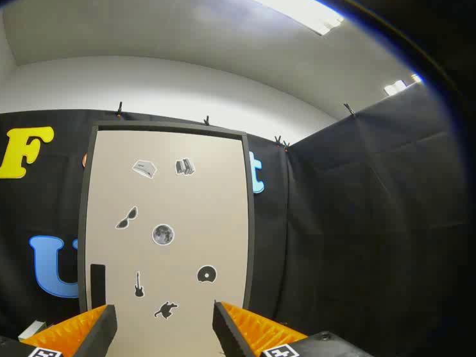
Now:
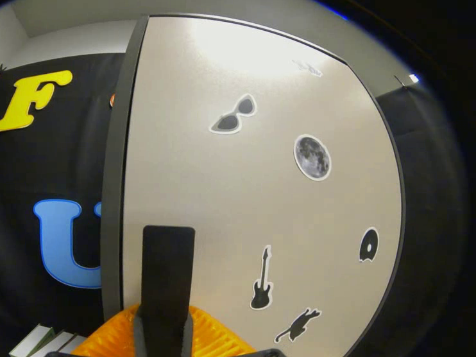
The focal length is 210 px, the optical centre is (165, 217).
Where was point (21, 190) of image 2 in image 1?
[18, 227]
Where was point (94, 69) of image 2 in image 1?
[71, 126]
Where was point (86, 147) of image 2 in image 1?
[66, 198]
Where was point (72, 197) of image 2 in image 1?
[57, 235]
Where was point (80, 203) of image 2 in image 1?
[63, 239]
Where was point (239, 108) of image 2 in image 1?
[129, 215]
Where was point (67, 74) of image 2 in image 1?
[50, 131]
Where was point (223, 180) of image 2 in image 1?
[119, 247]
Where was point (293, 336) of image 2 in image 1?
[165, 315]
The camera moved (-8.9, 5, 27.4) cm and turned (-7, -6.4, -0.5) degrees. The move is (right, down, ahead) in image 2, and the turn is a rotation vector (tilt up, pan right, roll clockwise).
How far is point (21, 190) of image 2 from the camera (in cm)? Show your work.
Match in image 1: (18, 227)
Lens distortion: too large to triangulate
Depth ≈ 58.3 cm
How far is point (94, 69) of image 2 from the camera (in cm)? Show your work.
Match in image 1: (71, 126)
Lens distortion: too large to triangulate
Depth ≈ 59.5 cm
